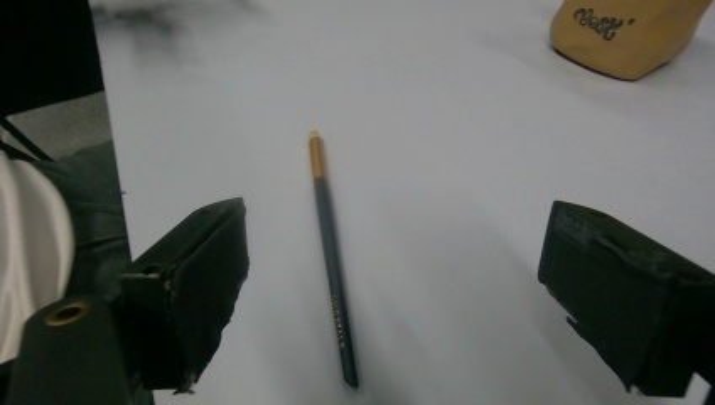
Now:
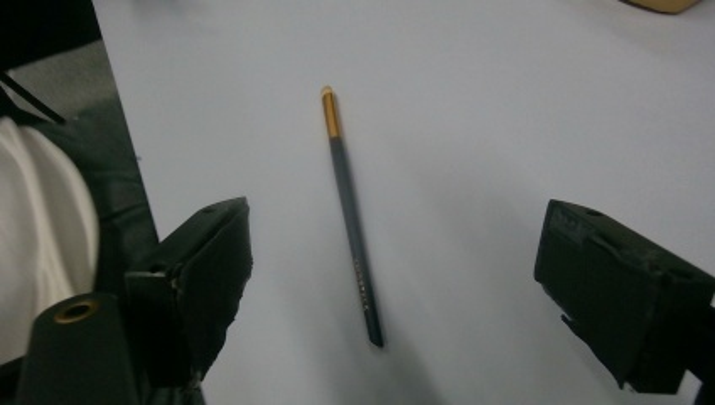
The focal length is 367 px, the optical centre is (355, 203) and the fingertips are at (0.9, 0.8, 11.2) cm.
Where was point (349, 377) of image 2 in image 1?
out of view
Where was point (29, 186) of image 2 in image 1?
[9, 211]
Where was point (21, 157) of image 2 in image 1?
[6, 185]
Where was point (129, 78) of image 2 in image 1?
[124, 116]
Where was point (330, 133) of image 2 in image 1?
[315, 174]
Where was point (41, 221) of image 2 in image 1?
[14, 244]
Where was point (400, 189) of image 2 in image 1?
[380, 228]
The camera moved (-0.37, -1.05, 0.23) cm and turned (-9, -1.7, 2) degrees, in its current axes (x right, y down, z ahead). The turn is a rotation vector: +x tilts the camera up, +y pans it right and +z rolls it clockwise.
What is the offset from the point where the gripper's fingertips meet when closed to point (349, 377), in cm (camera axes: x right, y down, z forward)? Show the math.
Same point in image 1: out of view, so can't triangulate
Estimated depth ≈ 14.5 cm
Right of the camera = (x - centre x) * depth / focal length = (349 - 355) * 14.5 / 367 = -0.2 cm
Down from the camera = (y - centre y) * depth / focal length = (377 - 203) * 14.5 / 367 = 6.9 cm
From the fingertips = (right, down, depth) - fingertips = (-0.2, 6.9, 14.5) - (0.9, 0.8, 11.2) = (-1.1, 6.1, 3.3) cm
Between the fingers? no
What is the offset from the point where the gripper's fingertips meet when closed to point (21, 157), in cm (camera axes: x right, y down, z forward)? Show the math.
Same point in image 1: (6, 185)
Lens distortion: small
Corrected for the turn = (6, 185) rotated by (9, 1.7, -2) degrees = (19, 140)
Shift in y = 140 - 157 = -17 px
Pixels from centre = 140 - 203 = -63 px
Depth = (focal length * move down - pixels from centre * move ahead) / shift = (367 * (-1.05) - (-63) * 0.23) / (-17) = (-385.35 - (-14.49)) / (-17) = -370.86 / (-17) = 21.8 cm
Right of the camera ≈ -20.1 cm
Down from the camera ≈ -2.7 cm
From the fingertips = (right, down, depth) - fingertips = (-20.1, -2.7, 21.8) - (0.9, 0.8, 11.2) = (-21.0, -3.5, 10.6) cm
Between the fingers? no
